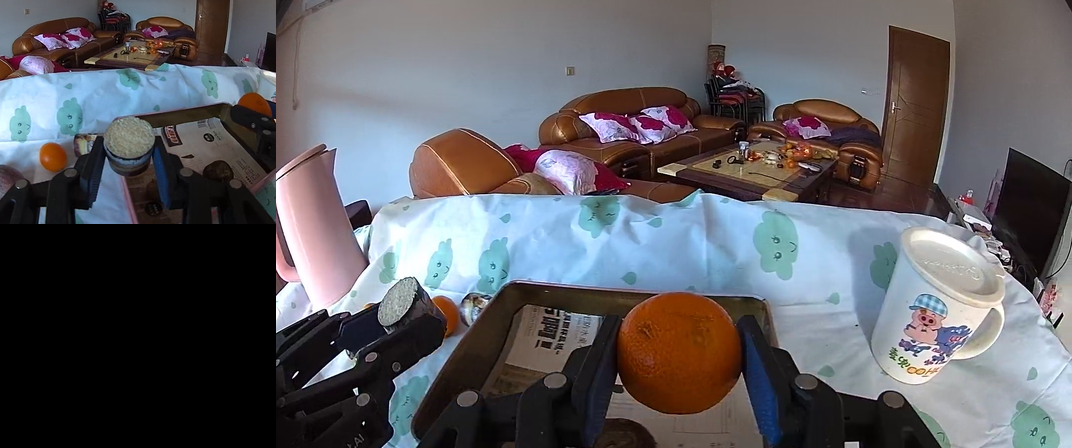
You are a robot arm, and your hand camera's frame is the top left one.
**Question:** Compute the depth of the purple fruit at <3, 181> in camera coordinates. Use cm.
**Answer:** 11.6

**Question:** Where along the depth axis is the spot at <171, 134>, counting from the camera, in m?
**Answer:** 0.250

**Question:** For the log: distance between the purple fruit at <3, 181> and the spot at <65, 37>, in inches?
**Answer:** 103.3

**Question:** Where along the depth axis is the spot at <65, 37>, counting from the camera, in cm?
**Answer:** 222.8

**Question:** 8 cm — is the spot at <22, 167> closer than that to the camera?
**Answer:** no

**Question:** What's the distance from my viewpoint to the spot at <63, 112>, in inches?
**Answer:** 9.9

